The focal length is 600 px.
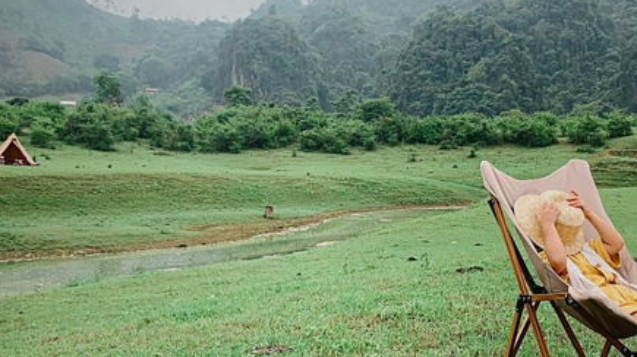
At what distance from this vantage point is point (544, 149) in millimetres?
43245

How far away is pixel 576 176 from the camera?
483 centimetres

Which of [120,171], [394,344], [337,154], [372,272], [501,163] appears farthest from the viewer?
[337,154]

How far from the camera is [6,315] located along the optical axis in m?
10.5

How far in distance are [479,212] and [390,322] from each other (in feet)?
55.1

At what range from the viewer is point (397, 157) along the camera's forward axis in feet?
152

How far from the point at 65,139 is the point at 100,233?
2529 cm

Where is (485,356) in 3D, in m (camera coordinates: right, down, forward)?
(1.47, 1.57, 5.09)

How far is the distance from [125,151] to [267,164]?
1037 centimetres

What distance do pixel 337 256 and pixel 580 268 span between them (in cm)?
1089

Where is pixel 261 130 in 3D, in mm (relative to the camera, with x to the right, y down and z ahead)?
(-4687, -3955, 50795)

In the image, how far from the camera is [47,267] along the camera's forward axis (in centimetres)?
1799

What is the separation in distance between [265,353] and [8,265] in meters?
15.4

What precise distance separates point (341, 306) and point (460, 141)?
4252cm

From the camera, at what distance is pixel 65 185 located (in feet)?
92.5

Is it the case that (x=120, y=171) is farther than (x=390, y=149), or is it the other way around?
(x=390, y=149)

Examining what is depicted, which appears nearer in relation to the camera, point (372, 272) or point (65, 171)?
point (372, 272)

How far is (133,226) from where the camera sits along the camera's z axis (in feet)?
78.3

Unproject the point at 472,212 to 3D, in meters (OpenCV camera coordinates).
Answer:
(5.91, 1.32, 22.41)

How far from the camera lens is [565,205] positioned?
442 centimetres

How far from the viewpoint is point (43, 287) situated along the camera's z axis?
1489 cm

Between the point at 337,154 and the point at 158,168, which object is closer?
the point at 158,168

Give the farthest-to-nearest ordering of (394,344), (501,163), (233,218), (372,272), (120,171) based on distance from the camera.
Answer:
(501,163)
(120,171)
(233,218)
(372,272)
(394,344)
